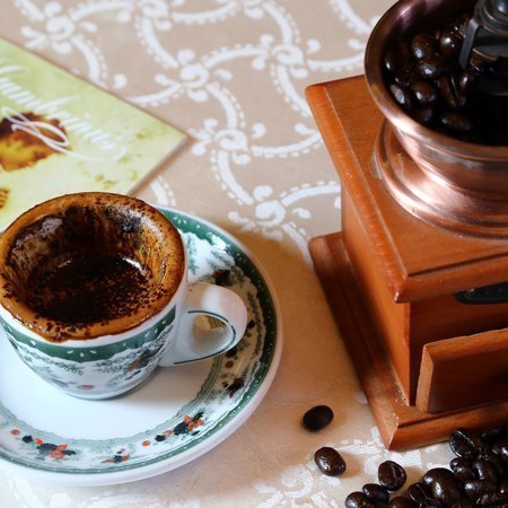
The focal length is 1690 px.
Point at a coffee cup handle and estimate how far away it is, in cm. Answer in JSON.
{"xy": [211, 338], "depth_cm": 55.6}
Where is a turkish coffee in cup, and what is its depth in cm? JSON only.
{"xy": [103, 294], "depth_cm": 54.4}
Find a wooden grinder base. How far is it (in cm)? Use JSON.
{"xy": [473, 266], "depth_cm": 50.3}
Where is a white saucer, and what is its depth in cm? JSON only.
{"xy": [85, 426], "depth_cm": 55.2}
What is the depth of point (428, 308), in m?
0.521
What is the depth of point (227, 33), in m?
0.693
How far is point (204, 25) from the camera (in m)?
0.697
